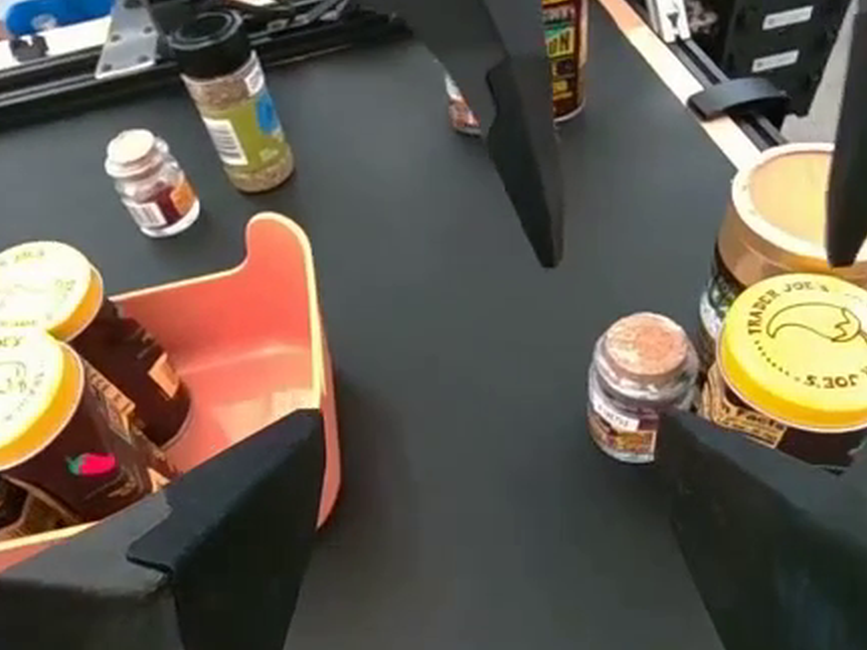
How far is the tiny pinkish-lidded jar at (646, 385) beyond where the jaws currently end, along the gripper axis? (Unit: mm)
Looks like 126 millimeters.

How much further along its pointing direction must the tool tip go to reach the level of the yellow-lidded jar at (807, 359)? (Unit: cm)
Approx. 7.0 centimeters.

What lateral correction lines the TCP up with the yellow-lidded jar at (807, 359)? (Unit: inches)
Just about 3.7 inches to the right.

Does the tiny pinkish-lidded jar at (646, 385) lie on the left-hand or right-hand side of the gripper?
Should be right.

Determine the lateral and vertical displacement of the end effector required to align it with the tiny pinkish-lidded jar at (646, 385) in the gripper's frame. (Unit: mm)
The gripper should go 70 millimeters to the right and 45 millimeters down.

